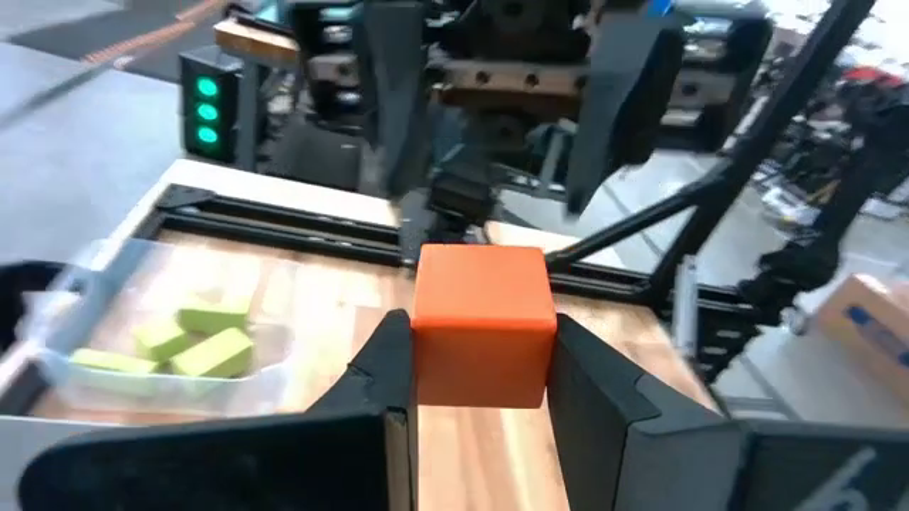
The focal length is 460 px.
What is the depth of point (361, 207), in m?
0.743
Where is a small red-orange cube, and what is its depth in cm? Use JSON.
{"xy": [485, 305], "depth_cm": 10.0}
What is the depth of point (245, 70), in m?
1.514
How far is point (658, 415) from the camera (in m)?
0.062
